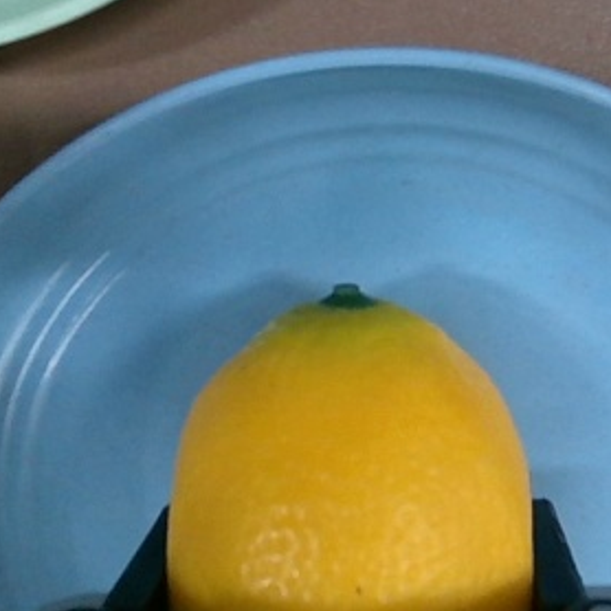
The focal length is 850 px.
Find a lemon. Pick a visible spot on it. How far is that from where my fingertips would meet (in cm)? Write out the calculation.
Where the fingertips would meet: at (358, 539), depth ≈ 16.4 cm
Lemon: at (352, 491), depth ≈ 11.5 cm
Ahead = object depth - fingertip depth = 11.5 - 16.4 = -4.9 cm
Right of the fingertips ≈ 0.2 cm
Down from the fingertips ≈ -2.4 cm
Distance = √(ahead² + right² + down²) = √((-4.9)² + 0.2² + (-2.4)²) = 5.5 cm
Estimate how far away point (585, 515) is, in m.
0.165
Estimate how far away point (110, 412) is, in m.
0.162
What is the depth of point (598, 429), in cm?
16.1
